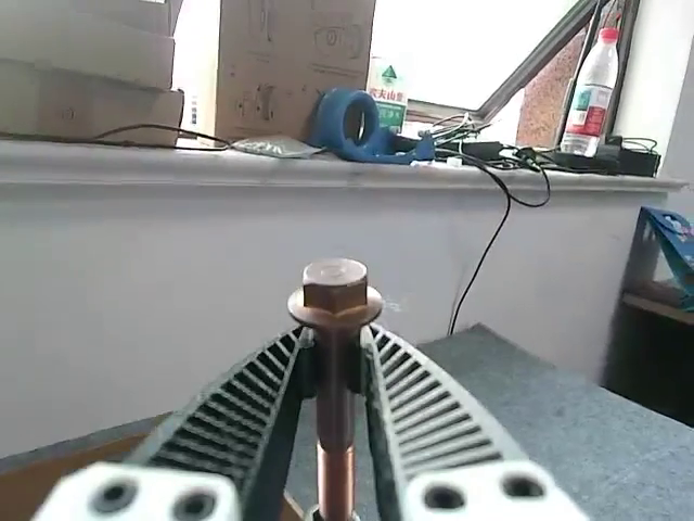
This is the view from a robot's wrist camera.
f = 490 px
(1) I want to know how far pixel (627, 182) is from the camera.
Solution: 945mm
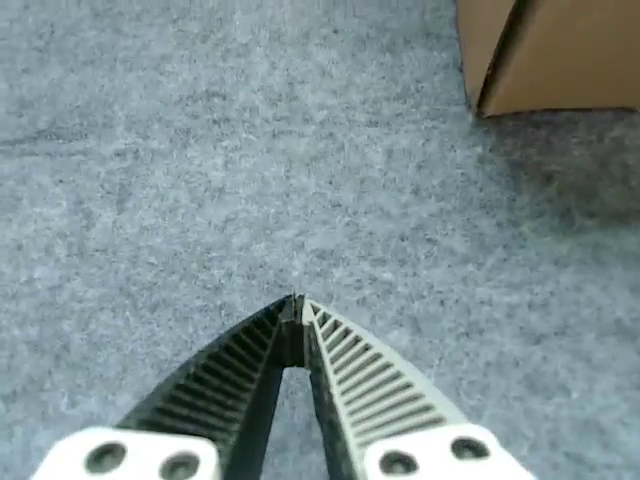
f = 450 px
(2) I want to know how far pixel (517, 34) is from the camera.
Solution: 110mm
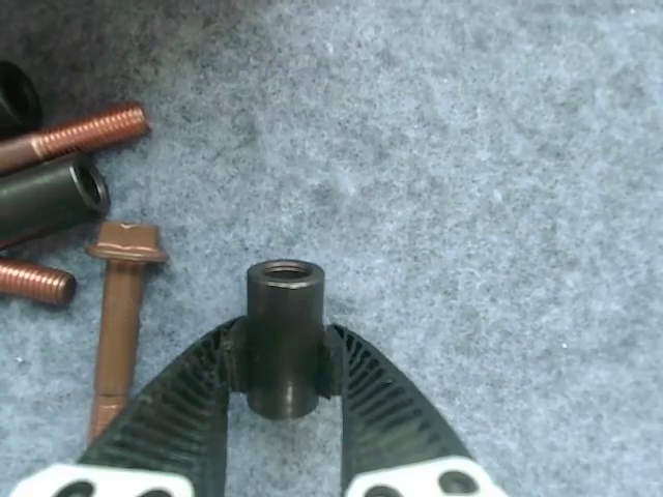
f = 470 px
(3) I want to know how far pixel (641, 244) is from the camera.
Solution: 134mm
